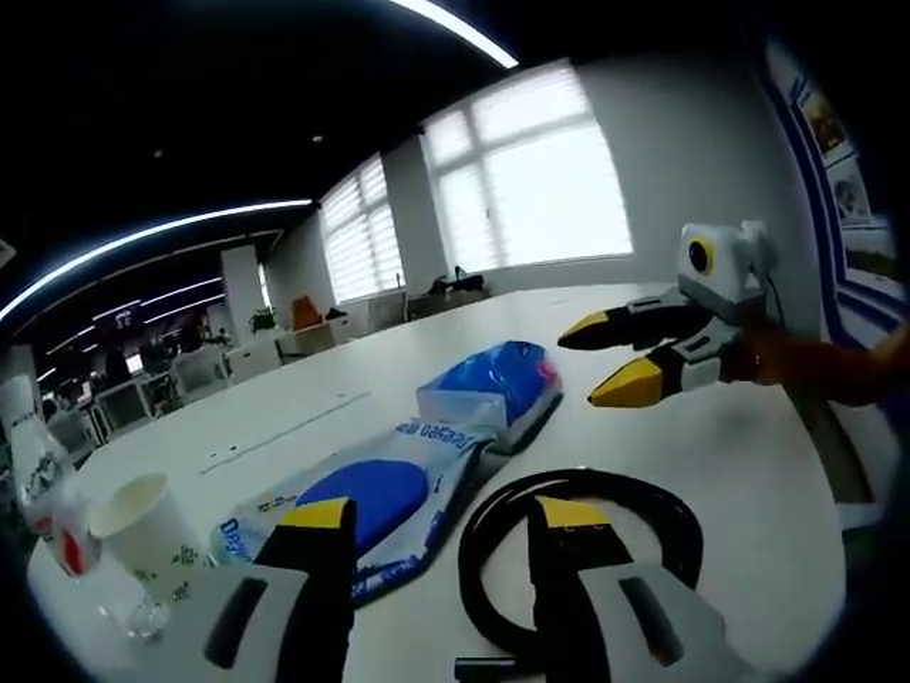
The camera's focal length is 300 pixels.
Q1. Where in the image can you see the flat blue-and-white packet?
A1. (373,491)

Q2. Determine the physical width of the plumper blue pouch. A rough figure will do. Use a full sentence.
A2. Edge to edge, the plumper blue pouch spans 9 cm.

